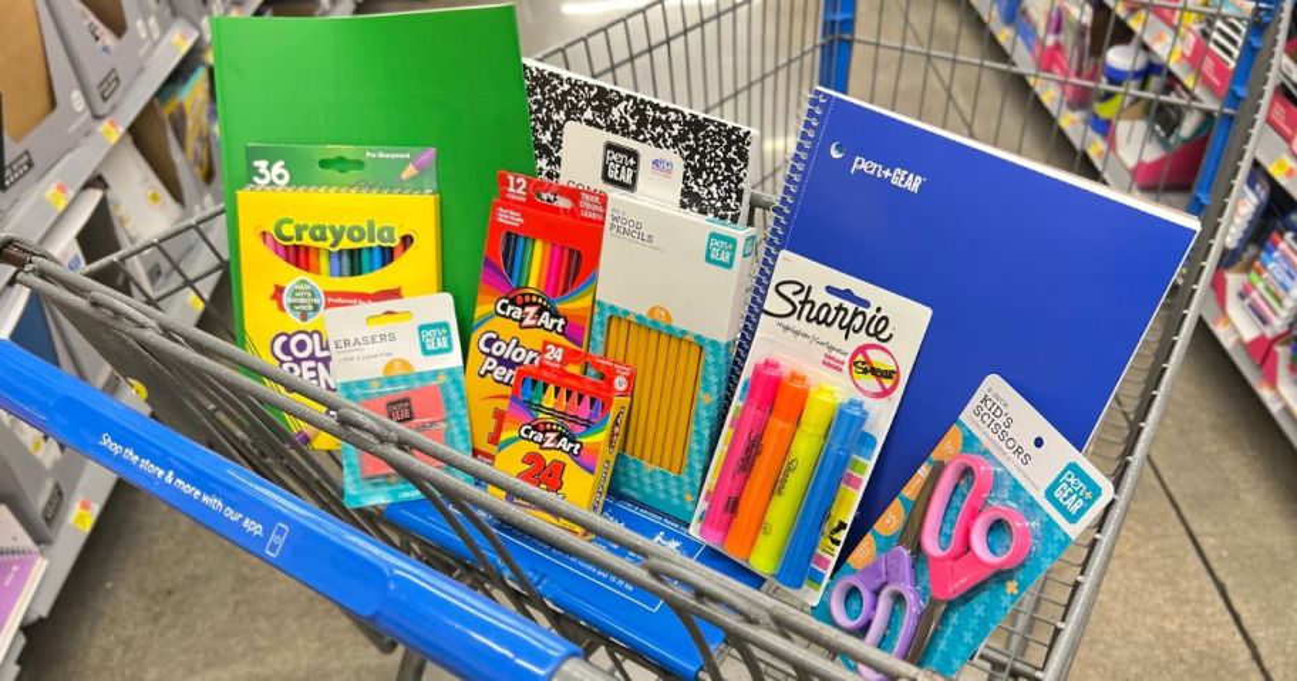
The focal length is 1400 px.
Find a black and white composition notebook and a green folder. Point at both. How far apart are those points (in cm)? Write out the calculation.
Black and white composition notebook: at (637, 145), depth ≈ 95.8 cm
Green folder: at (383, 108), depth ≈ 100.5 cm
Offset in the image plane ≈ 18.6 cm
Depth offset = 100.5 - 95.8 = 4.7 cm
Total distance = sqrt(offset in the image plane^2 + depth offset^2) = sqrt(18.6^2 + 4.7^2) = 19.2 cm
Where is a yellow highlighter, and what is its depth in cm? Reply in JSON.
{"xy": [794, 479], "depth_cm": 90.2}
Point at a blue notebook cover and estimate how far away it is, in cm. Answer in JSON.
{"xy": [973, 267], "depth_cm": 87.3}
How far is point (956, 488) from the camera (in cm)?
85.8
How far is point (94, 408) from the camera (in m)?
0.761
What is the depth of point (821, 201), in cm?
91.9
